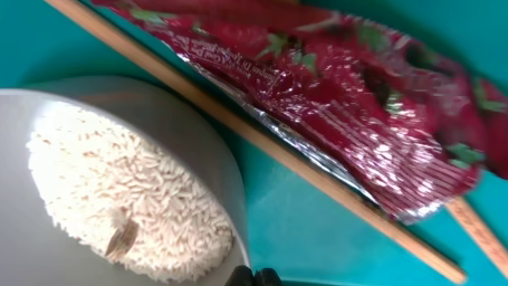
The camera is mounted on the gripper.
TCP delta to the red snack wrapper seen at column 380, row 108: 36 mm right, 39 mm up and 26 mm forward
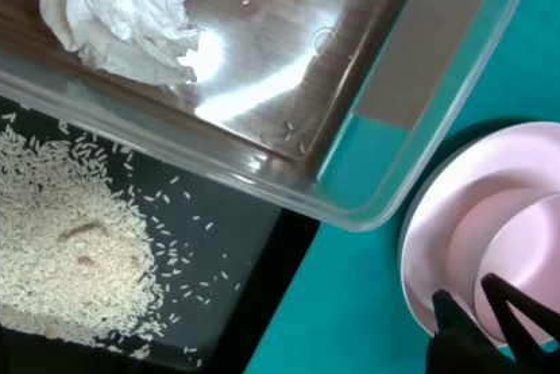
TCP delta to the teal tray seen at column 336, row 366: 97 mm right, 220 mm down and 192 mm forward
